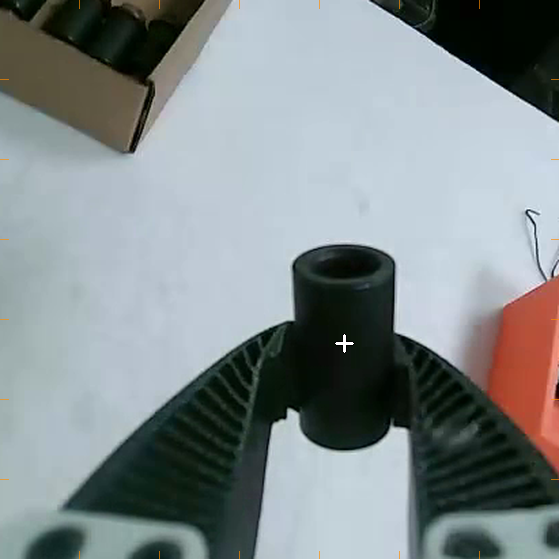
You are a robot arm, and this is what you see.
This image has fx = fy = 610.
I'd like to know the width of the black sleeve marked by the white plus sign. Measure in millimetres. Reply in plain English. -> The true width of the black sleeve marked by the white plus sign is 21 mm.
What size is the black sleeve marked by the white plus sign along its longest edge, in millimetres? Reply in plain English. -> At its longest, the black sleeve marked by the white plus sign measures roughly 44 mm.
